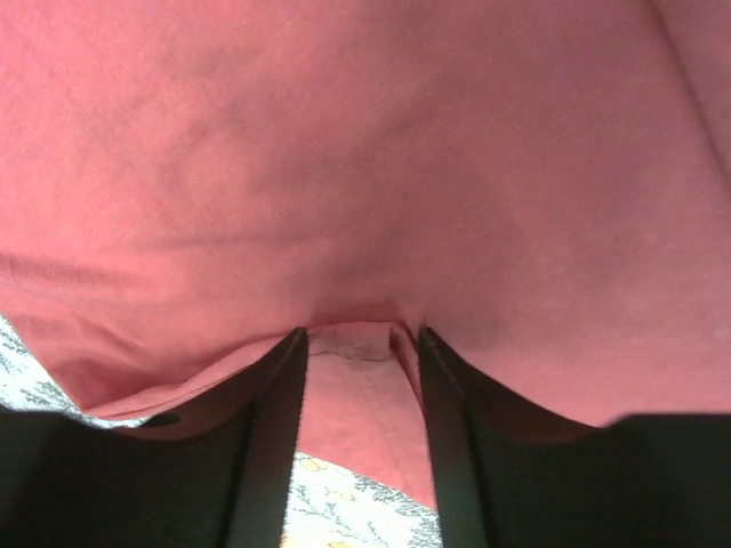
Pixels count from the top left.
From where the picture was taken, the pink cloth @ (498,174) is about 11.2 centimetres away.
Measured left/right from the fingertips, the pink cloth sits 3.5 centimetres right.
